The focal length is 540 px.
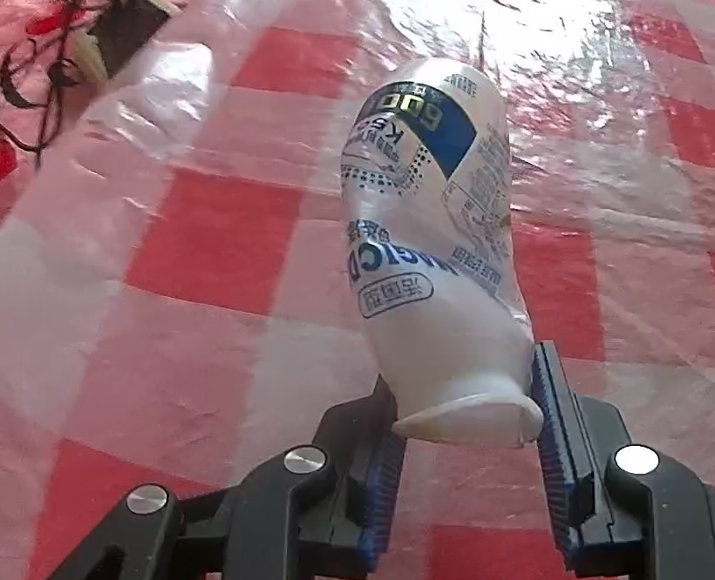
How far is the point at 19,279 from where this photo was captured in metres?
0.15

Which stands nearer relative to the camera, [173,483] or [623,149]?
[173,483]

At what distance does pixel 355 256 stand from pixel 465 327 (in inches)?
0.90

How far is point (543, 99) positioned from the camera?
239mm

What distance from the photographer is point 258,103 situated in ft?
0.75

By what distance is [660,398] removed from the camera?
0.507ft

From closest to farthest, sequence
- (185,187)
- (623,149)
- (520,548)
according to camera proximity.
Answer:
(520,548), (185,187), (623,149)

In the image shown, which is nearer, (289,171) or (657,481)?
(657,481)

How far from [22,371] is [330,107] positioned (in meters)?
0.17

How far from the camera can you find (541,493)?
0.460 ft

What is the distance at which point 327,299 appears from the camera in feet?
0.58

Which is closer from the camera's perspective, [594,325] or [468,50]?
[594,325]

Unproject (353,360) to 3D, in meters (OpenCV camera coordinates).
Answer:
(-0.002, 0.021, 0.164)

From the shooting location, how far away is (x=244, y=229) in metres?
0.19

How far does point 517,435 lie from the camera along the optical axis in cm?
9.0

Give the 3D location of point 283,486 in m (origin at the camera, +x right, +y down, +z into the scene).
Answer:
(-0.012, 0.030, 0.078)

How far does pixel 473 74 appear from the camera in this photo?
122mm

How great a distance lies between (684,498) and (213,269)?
0.512 feet

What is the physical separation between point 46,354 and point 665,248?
230 mm

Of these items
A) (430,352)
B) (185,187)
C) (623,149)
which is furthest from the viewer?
(623,149)

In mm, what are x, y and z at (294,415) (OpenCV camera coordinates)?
(-19, 37, 154)

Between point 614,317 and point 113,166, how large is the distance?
19.4 centimetres

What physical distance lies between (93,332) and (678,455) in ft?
0.63
